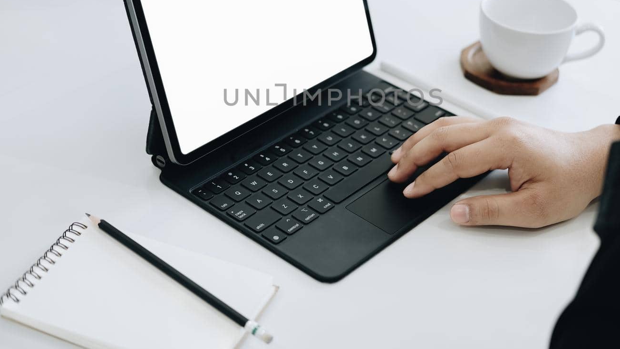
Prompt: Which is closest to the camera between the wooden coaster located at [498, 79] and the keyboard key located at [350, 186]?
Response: The keyboard key

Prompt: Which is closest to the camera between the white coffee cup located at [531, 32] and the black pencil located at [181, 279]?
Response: The black pencil

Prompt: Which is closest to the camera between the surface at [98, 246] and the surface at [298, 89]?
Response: The surface at [98, 246]

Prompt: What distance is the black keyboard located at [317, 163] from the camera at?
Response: About 35.5 inches

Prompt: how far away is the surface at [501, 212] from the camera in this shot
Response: About 33.2 inches

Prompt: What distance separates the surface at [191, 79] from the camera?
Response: About 34.1 inches

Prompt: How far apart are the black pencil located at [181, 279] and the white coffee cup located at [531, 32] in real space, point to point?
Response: About 15.0 inches

